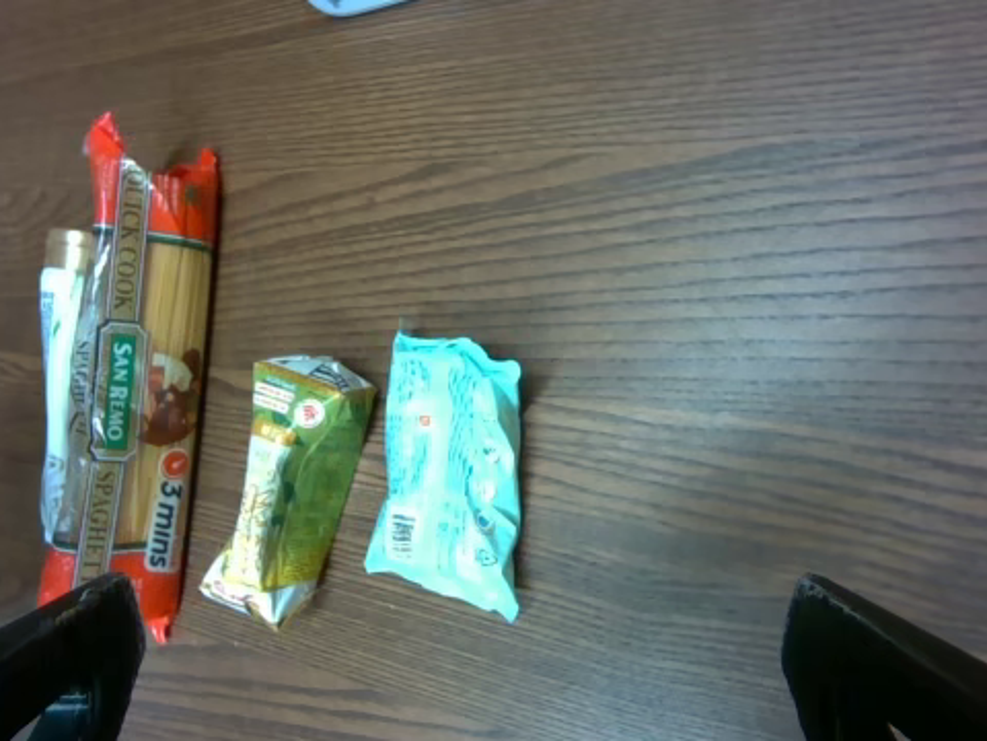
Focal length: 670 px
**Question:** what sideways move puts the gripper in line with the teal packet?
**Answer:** left 0.2 in

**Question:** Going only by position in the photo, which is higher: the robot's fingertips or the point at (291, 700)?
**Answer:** the robot's fingertips

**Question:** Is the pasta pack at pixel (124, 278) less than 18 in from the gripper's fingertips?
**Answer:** yes

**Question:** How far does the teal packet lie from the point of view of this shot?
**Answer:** 12.4 in

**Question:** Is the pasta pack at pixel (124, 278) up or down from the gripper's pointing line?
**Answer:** down

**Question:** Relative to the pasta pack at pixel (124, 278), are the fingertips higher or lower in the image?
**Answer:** lower

